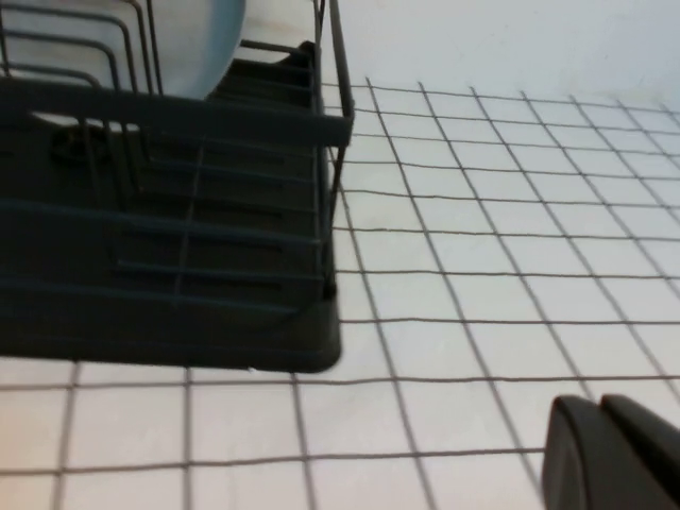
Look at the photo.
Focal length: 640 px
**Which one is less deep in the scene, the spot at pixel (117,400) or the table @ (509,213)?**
Should be the spot at pixel (117,400).

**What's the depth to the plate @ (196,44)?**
I'd estimate 43.0 cm.

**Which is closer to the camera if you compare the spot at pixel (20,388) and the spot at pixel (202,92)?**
The spot at pixel (20,388) is in front.

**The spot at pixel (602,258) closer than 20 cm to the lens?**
no

